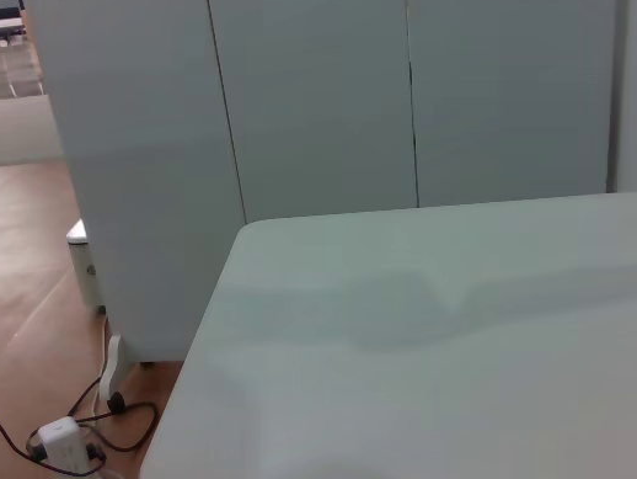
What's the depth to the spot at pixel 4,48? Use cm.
601.3

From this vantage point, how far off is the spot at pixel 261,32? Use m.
1.366

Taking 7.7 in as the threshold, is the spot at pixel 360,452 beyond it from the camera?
yes

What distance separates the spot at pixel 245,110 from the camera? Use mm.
1434

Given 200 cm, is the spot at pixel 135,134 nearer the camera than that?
yes

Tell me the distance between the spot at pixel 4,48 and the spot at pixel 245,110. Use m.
5.276

